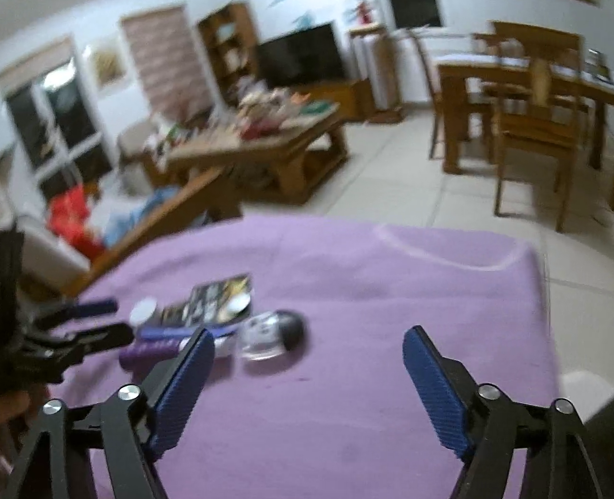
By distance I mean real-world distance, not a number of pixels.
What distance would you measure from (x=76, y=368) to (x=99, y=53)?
425.9cm

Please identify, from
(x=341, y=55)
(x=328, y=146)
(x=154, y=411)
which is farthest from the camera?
(x=341, y=55)

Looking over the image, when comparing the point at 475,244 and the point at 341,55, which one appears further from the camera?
the point at 341,55

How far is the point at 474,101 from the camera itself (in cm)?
181.0

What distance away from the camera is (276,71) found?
345.1cm

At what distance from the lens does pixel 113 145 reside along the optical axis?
9.960ft

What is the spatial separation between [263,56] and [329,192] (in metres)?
2.763

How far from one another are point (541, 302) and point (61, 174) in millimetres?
4076

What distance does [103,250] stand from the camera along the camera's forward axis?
96.4cm

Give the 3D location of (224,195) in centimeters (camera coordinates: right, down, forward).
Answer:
(-33.6, -22.3, 115.4)

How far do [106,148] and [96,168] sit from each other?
28.8 centimetres

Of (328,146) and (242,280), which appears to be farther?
(328,146)

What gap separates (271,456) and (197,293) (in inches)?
7.56

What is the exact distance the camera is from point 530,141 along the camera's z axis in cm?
109.6

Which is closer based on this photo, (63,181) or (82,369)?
(82,369)

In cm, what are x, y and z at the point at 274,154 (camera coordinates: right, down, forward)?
(-20.5, -59.9, 177.7)

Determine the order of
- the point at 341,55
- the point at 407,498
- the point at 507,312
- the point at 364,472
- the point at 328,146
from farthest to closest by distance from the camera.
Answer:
the point at 341,55 → the point at 328,146 → the point at 507,312 → the point at 364,472 → the point at 407,498

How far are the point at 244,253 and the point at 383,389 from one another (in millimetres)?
215

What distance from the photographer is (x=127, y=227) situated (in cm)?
108.2

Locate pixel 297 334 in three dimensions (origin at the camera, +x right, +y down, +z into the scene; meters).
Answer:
(-0.007, 0.065, 0.220)

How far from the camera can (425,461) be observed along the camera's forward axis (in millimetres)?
125

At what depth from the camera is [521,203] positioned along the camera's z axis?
1.430m

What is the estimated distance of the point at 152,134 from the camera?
317.0 cm
